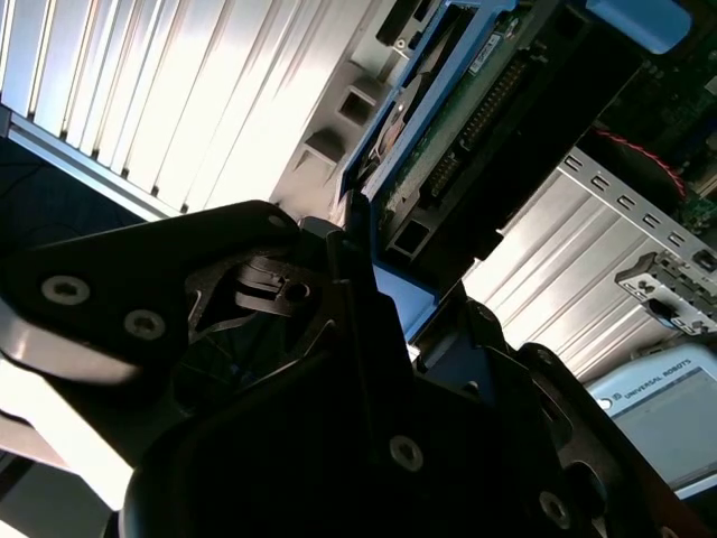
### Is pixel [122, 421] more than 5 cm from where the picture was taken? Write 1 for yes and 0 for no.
1

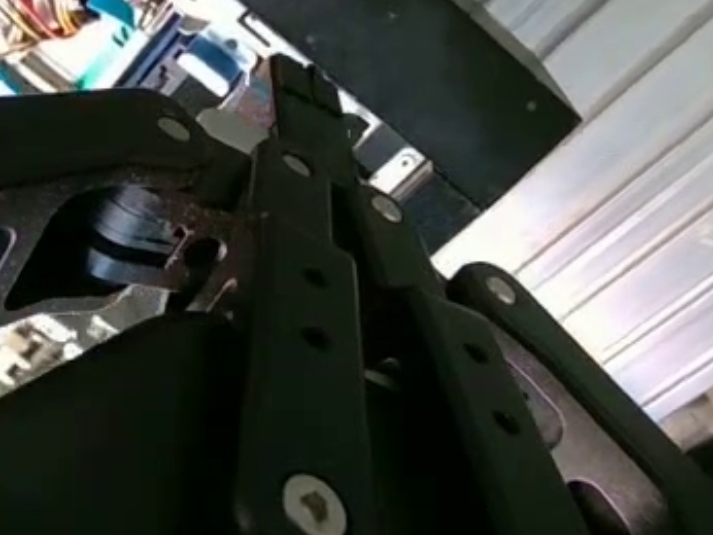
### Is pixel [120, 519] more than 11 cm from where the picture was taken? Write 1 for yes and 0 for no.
0

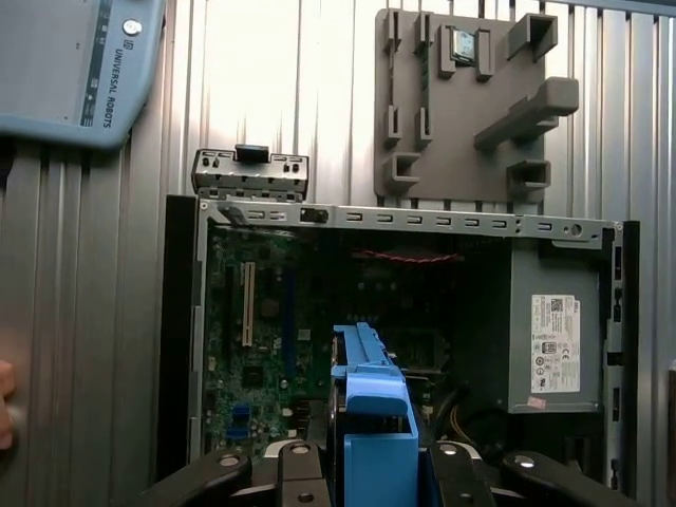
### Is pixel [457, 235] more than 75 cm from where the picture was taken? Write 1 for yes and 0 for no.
0

